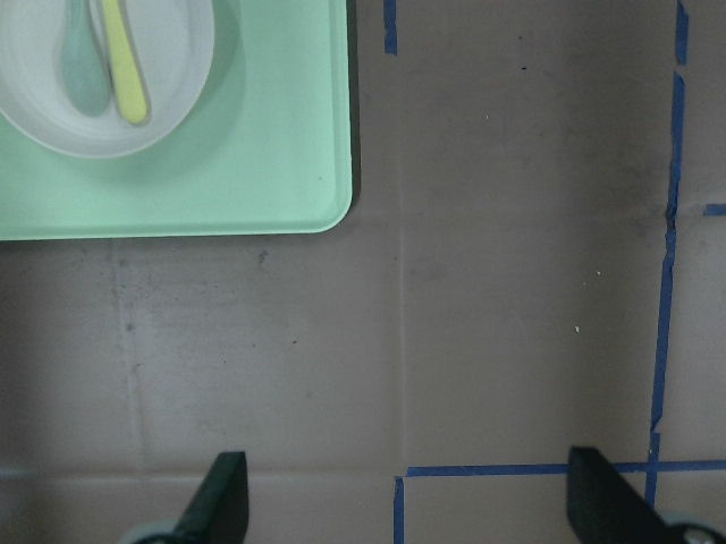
Left or right of the claw is the plate at (172, 31)?
Left
Along the approach axis only, how far from the fingertips to the plate at (172, 31)?
About 11.3 in
